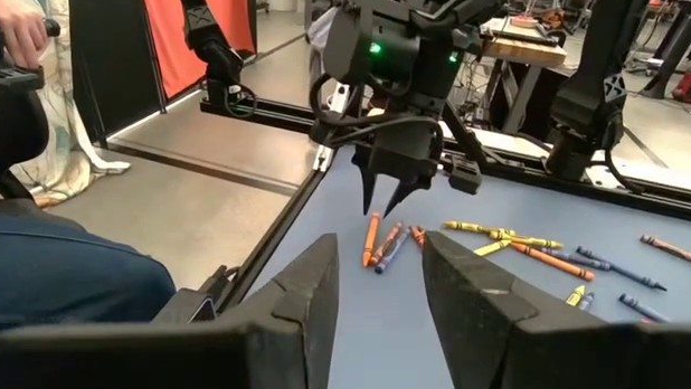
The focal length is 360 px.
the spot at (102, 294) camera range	20.3 inches
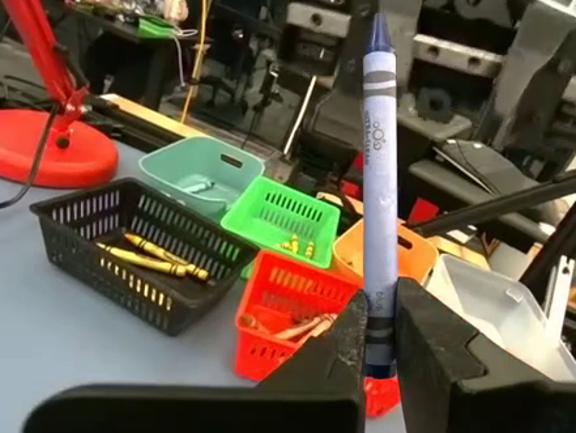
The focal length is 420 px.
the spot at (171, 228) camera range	16.6 inches
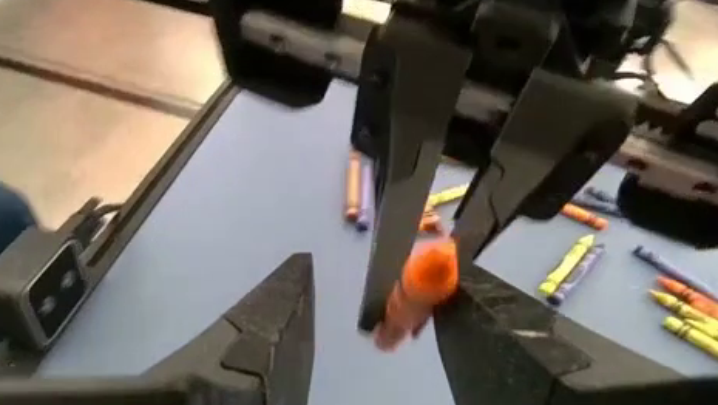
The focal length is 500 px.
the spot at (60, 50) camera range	75.4 inches
